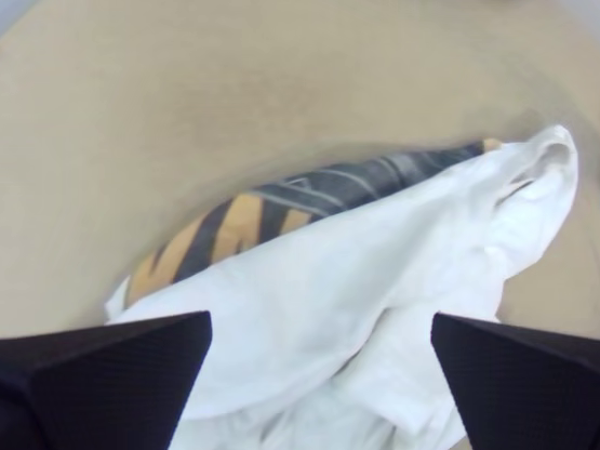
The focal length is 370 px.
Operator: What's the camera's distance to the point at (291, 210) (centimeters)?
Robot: 24.5 cm
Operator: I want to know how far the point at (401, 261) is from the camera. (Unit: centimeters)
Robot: 21.8 cm
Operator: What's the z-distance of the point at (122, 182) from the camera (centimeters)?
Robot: 25.8 cm
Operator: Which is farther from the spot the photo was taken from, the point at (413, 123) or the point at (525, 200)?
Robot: the point at (413, 123)
